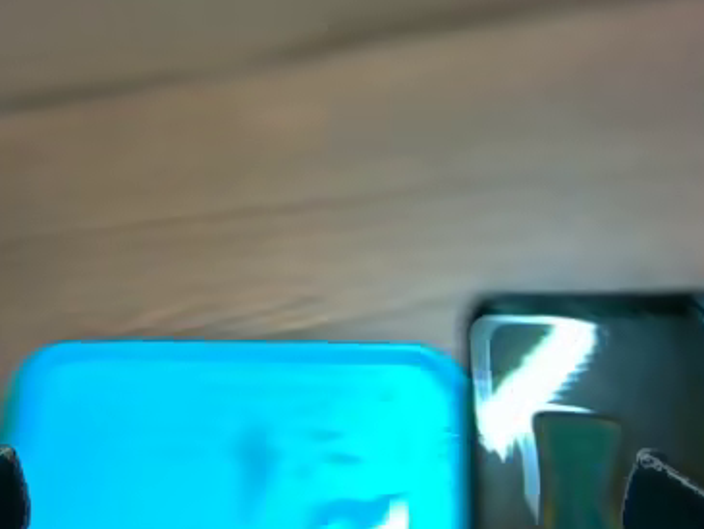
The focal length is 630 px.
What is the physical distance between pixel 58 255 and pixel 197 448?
242 millimetres

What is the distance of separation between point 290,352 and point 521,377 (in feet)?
0.590

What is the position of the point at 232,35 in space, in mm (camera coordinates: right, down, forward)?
(-118, -224, 603)

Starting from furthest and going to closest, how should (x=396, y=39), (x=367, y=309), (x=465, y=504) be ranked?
(x=396, y=39), (x=367, y=309), (x=465, y=504)

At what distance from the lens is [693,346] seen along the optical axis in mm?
444

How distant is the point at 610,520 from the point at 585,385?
8.9 cm

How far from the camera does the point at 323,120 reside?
1.863 ft

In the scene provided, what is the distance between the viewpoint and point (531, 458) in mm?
446

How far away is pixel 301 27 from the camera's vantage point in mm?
601

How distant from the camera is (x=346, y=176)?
1.792 ft

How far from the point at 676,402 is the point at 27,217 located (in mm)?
594

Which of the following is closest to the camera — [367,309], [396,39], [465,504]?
[465,504]

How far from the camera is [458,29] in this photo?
56.3 centimetres

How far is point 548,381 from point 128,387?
34.3 cm

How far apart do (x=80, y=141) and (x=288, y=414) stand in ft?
1.182

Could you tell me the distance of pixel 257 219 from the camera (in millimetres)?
554

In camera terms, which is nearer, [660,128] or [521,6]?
[660,128]

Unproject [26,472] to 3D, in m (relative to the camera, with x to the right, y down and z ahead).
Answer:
(-0.284, 0.181, 0.532)

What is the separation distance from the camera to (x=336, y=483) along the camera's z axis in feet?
1.548

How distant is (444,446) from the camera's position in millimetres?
462

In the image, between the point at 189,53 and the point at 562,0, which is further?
the point at 189,53

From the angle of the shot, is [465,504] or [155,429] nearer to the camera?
[465,504]

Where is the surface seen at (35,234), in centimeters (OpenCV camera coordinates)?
(-31.6, -3.0, 60.7)
